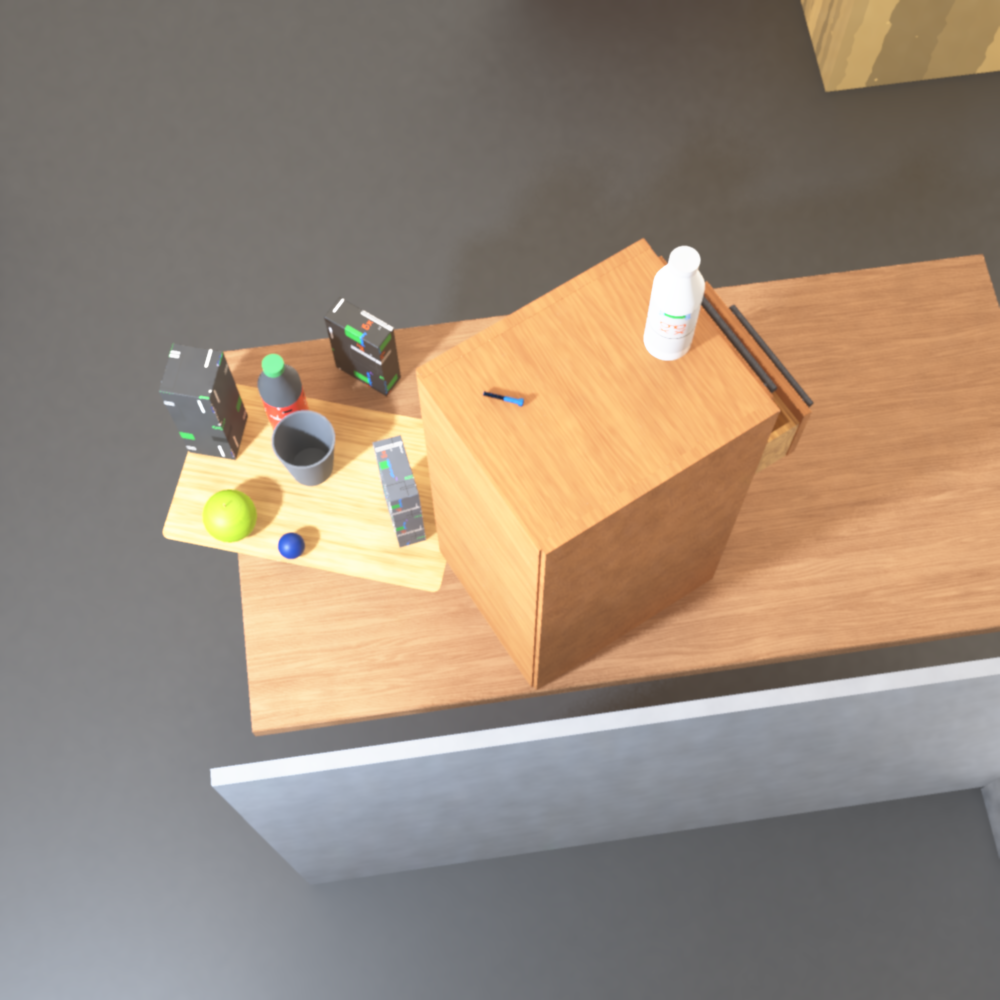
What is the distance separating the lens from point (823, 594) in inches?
82.67

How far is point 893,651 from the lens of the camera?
2.701 m

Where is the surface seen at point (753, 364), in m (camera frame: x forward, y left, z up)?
(1.685, -0.292, 0.156)

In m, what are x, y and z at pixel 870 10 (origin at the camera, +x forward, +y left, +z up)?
(2.933, -0.743, 0.982)

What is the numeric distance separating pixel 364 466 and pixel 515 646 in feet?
1.268

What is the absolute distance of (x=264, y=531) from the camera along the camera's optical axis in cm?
214.1

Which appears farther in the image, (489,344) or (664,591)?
(664,591)

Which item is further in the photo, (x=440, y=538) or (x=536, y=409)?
(x=440, y=538)

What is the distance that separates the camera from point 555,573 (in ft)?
5.270

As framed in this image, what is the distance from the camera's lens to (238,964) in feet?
8.210

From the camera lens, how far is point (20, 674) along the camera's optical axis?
2.695m

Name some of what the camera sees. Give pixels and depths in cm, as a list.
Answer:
- cup (305, 446): 217.9 cm
- ball (291, 545): 209.1 cm

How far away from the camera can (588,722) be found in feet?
5.696

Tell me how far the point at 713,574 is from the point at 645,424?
0.564 meters

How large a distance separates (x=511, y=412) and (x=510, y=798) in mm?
698

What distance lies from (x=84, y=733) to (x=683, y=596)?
3.918ft

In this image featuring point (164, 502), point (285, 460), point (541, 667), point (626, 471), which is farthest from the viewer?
point (164, 502)

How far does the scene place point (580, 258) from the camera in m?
3.017
